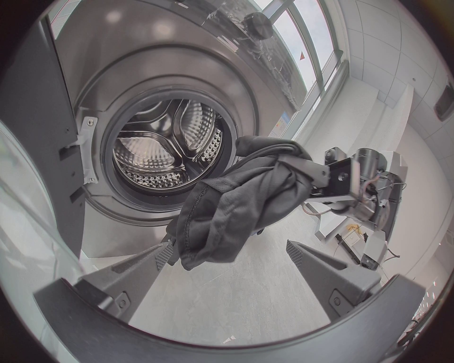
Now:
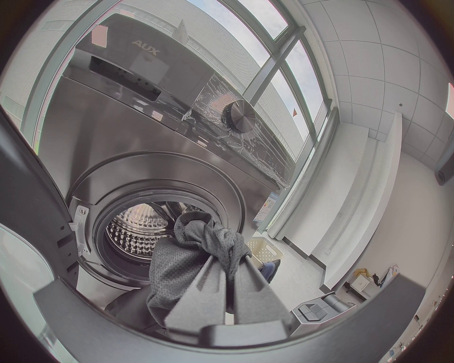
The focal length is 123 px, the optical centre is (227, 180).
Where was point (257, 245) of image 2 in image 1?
hidden
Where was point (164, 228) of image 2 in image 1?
[171, 165]
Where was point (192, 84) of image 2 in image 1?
out of view
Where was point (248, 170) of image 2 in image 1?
[265, 80]
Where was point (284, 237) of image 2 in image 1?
hidden
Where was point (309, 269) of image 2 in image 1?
[306, 216]
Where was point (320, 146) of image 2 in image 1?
[326, 96]
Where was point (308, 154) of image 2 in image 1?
[313, 102]
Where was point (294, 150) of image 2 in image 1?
hidden
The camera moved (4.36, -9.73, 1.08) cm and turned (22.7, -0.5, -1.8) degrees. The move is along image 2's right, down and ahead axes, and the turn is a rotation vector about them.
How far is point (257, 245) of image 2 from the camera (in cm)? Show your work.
In image 1: hidden, so can't triangulate
Depth ≈ 96.1 cm
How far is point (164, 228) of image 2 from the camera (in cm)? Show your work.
In image 1: (171, 165)
Lens distortion: too large to triangulate
Depth ≈ 54.7 cm
